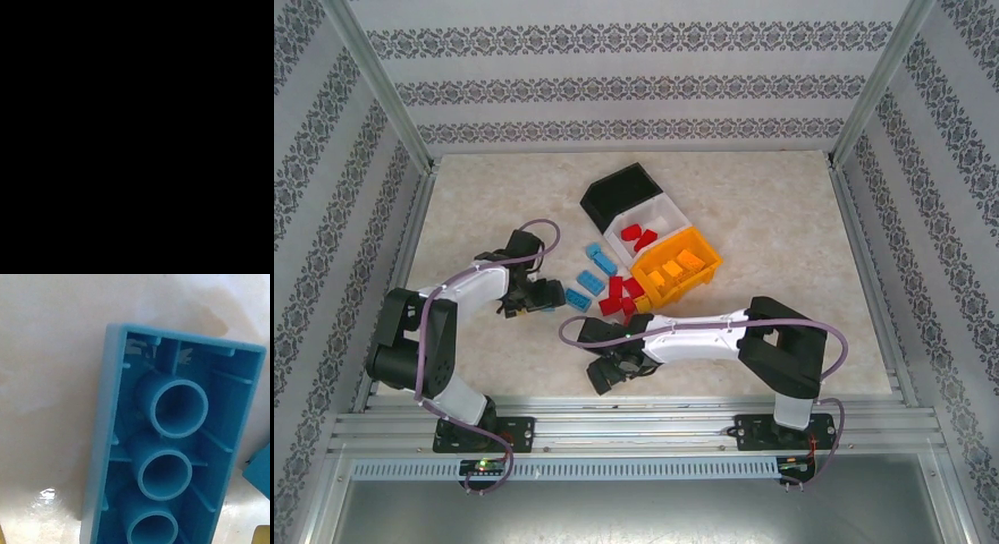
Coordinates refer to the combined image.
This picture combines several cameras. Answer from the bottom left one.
**Check whether the upturned light-blue brick at (152, 502) sits less than 10 millimeters away from the jaw tips.**
Nope

